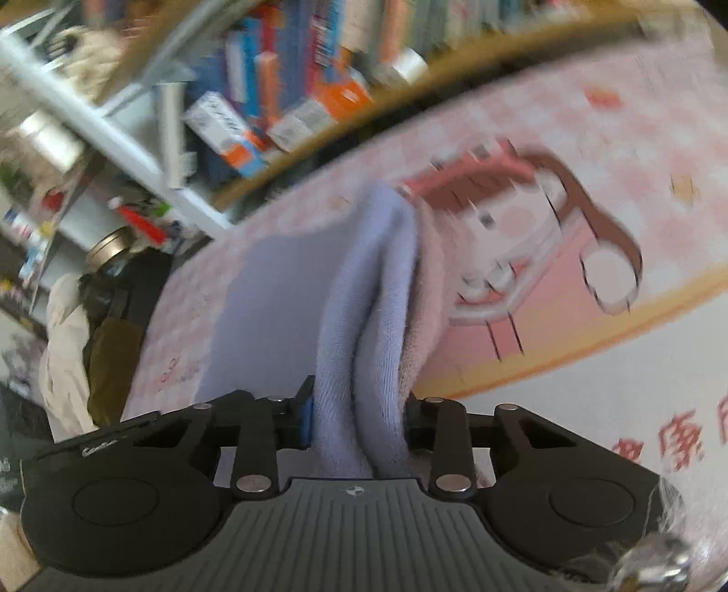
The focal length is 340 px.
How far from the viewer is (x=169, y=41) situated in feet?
1.173

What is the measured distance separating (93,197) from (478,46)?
939mm

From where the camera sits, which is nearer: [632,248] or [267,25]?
[632,248]

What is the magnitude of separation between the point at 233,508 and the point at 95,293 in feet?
2.185

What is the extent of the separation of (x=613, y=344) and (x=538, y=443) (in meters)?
0.110

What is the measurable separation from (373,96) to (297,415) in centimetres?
41.8

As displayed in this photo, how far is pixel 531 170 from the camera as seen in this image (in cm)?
22.6

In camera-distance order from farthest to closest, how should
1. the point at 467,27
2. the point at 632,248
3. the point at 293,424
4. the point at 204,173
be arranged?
the point at 204,173 → the point at 467,27 → the point at 632,248 → the point at 293,424

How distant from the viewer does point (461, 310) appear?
0.675 ft

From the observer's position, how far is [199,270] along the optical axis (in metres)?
0.522

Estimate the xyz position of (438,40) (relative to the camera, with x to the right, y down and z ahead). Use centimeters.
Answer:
(11.3, -35.0, 34.3)

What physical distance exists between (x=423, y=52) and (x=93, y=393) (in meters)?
0.743

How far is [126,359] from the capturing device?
0.482m

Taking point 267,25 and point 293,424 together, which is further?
point 267,25

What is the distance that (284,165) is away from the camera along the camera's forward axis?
460 mm

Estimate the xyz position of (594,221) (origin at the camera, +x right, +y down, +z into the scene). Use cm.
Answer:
(15.5, -5.3, 17.5)

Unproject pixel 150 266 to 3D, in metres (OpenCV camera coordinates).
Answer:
(-0.419, -0.077, 0.611)

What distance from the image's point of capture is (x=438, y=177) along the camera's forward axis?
0.938ft

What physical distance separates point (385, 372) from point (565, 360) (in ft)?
0.359

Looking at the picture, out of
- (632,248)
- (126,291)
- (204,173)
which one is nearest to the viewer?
(632,248)

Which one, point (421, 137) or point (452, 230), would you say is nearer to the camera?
point (452, 230)

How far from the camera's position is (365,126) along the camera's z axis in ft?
1.821

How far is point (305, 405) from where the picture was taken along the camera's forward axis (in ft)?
0.330
